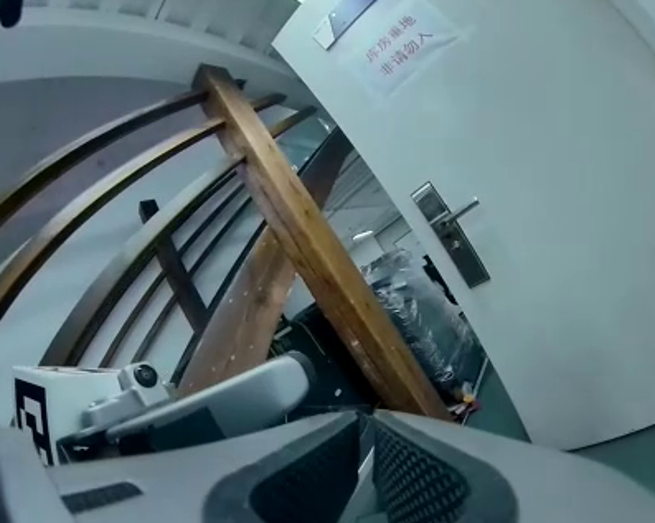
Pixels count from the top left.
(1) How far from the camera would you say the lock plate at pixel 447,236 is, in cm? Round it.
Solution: 69 centimetres
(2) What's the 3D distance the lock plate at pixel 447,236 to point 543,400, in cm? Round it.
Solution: 67 centimetres
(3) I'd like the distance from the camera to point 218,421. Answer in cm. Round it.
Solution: 10 centimetres
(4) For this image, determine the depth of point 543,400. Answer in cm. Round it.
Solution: 58 centimetres
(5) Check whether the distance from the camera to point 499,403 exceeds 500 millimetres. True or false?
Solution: true
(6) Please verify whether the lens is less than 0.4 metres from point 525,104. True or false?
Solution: false
